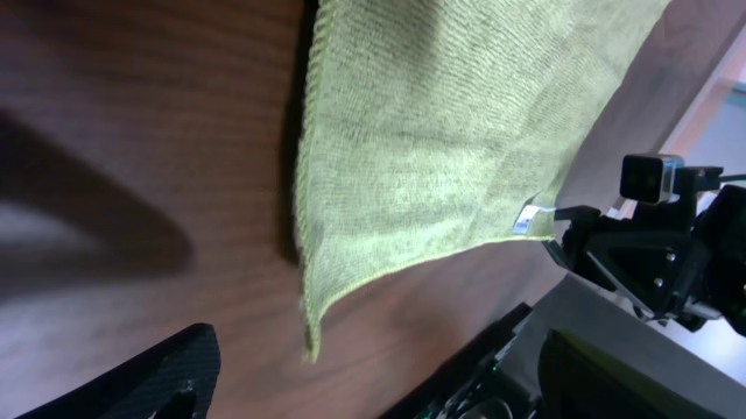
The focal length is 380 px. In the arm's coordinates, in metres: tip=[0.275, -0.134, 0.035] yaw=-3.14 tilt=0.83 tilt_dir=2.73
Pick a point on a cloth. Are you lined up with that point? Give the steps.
Cloth: at (462, 86)
Spot straight below the gripper: (268, 244)
Offset right in the picture ≈ 0.090 m
Offset up in the picture ≈ 0.025 m
Picture right, in the arm's axes = (cos(yaw), sin(yaw)) = (cos(-3.14), sin(-3.14)) = (-1.000, -0.002)
Picture up, in the arm's axes = (-sin(yaw), cos(yaw)) = (0.002, -1.000)
Move = offset right × picture right + offset up × picture up = 0.090 × (-1.000, -0.002) + 0.025 × (0.002, -1.000) = (-0.090, -0.025) m
Goal = tip + move = (0.275, -0.134) + (-0.090, -0.025) = (0.185, -0.159) m
Distance to move = √((-0.090)² + (-0.025)²) = 0.093 m
Lined up (within 0.02 m)? 0.093 ≥ 0.02, so no
